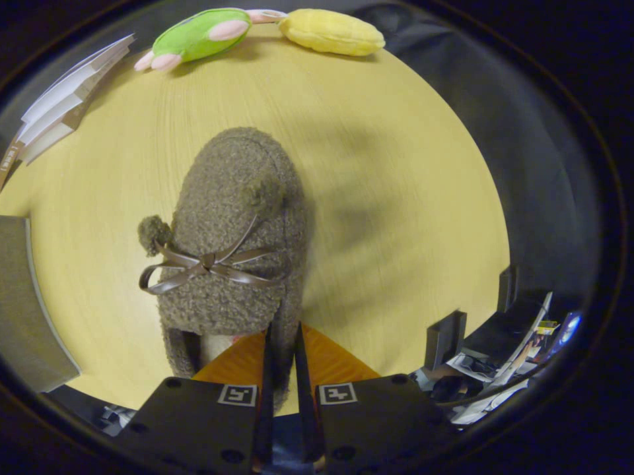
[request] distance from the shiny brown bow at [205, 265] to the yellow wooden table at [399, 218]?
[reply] About 17.6 centimeters
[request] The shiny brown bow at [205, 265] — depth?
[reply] About 8.0 centimeters
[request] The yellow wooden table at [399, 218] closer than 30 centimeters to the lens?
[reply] Yes
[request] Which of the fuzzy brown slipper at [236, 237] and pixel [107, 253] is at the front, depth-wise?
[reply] The fuzzy brown slipper at [236, 237]
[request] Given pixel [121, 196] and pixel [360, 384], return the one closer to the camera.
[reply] Pixel [360, 384]
